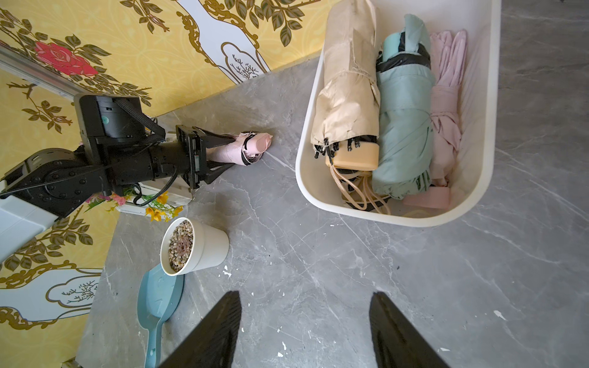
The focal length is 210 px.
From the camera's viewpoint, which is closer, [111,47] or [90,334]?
[111,47]

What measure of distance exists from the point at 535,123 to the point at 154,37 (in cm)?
68.6

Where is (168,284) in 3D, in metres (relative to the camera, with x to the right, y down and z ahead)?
(-0.297, 0.208, 0.462)

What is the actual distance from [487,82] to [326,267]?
26.8 cm

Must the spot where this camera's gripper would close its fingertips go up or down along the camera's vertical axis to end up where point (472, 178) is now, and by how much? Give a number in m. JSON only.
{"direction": "up", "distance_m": 0.055}

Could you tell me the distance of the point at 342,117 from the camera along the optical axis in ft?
0.610

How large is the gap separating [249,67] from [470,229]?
0.540 meters

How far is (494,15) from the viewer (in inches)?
6.74

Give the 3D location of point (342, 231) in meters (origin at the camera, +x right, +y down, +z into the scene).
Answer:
(0.064, 0.066, 0.320)

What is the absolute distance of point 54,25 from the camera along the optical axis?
0.447m

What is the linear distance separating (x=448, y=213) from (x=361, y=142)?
0.090 metres

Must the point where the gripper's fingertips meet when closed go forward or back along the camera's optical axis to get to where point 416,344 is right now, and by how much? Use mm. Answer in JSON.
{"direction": "back", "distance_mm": 30}

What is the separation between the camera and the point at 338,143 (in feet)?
0.650

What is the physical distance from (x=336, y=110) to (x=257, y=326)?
336 millimetres

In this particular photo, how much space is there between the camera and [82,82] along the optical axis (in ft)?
1.954

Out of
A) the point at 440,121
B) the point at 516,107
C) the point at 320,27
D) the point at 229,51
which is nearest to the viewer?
the point at 440,121

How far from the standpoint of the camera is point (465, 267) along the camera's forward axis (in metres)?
0.243

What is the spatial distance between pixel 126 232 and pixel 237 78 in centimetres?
52.9

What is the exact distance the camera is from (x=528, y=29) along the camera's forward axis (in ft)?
0.916

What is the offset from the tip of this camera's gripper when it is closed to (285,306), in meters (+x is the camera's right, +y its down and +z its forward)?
(-0.025, 0.129, 0.233)

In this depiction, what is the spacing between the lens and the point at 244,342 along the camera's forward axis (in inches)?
13.52

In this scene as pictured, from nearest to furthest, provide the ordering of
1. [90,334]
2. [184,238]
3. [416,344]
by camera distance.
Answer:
[416,344] → [184,238] → [90,334]

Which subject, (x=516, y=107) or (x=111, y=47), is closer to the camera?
(x=516, y=107)

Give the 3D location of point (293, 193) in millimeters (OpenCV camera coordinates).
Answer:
(-13, 15, 380)

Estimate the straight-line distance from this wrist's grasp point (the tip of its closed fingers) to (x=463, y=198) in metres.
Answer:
0.143

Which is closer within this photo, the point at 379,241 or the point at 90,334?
the point at 379,241

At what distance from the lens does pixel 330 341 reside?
28.6 centimetres
